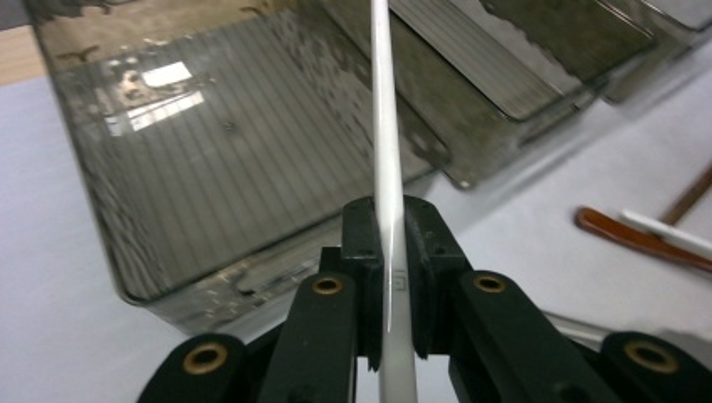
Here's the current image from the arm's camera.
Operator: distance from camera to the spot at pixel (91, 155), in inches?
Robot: Around 6.9 inches.
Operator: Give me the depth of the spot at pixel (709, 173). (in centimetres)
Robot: It's 29.1 centimetres away.
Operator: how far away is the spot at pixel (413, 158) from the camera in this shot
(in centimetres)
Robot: Maybe 20.4 centimetres.
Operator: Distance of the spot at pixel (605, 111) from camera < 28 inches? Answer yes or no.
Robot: Yes
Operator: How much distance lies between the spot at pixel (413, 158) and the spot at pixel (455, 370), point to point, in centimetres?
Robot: ~14.3 centimetres
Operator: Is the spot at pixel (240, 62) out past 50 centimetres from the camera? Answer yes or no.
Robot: No
